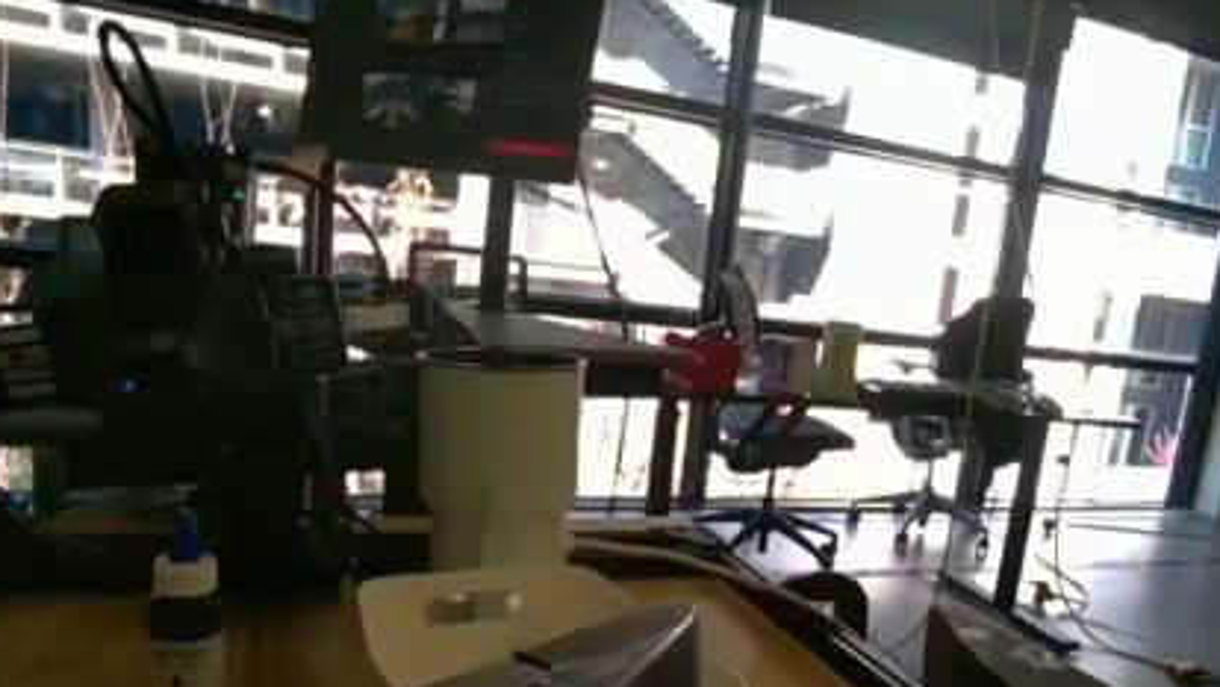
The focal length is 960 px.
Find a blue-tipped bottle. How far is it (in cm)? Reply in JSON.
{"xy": [181, 617], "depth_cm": 45.4}
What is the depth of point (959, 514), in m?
3.912
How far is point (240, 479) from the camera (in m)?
0.675
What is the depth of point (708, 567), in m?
0.837
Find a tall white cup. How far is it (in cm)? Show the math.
Location: (502, 396)
Opposite edges: (422, 459), (576, 459)
Size in the image = 576 - 422 = 154 px
Actual size ≈ 10.0 cm
Distance from the camera = focal length · actual size / size in the image = 960 · 10.0 / 154 = 62.3 cm
